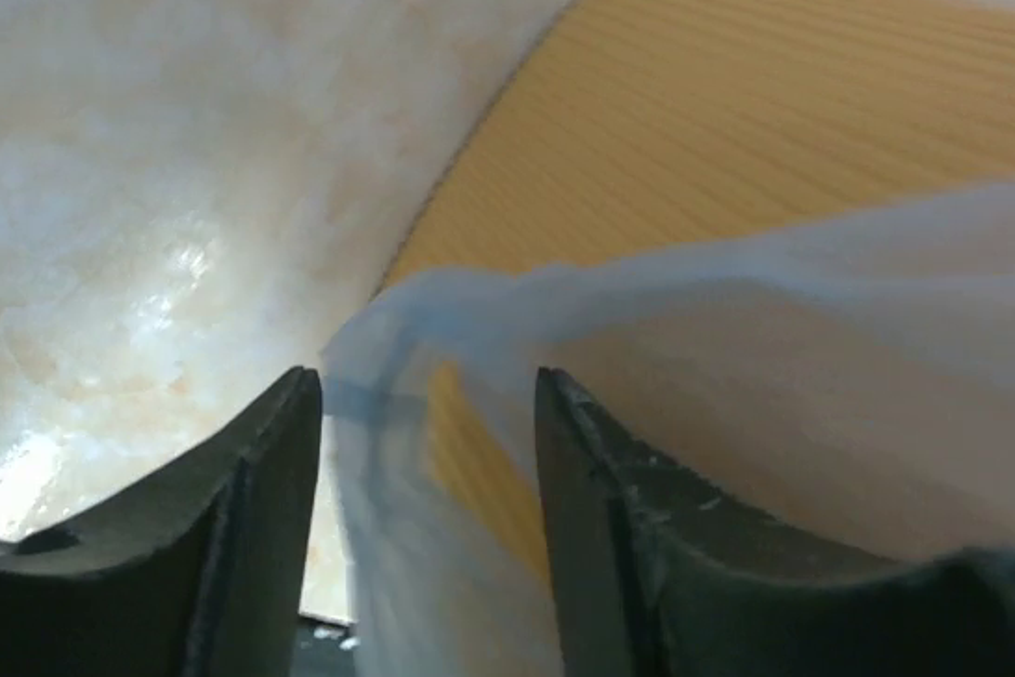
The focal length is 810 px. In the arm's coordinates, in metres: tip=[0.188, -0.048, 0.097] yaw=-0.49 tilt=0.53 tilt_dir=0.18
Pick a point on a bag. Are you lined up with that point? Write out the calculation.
Bag: at (874, 402)
Spot straight below the gripper: (294, 196)
Offset right in the picture: about 0.043 m
Offset up in the picture: about 0.021 m, ignoring height (the point only appears below the landing spot because of the viewpoint)
Picture right, in the arm's axes = (cos(yaw), sin(yaw)) = (cos(-0.49), sin(-0.49)) = (0.882, -0.471)
Picture up, in the arm's axes = (-sin(yaw), cos(yaw)) = (0.471, 0.882)
Move = offset right * picture right + offset up * picture up = 0.043 * (0.882, -0.471) + 0.021 * (0.471, 0.882) = (0.048, -0.002) m
Goal = tip + move = (0.188, -0.048) + (0.048, -0.002) = (0.236, -0.050) m
Length of the move = sqrt(0.048^2 + (-0.002)^2) = 0.048 m
Lined up (within 0.02 m)? 0.048 >= 0.02, so no
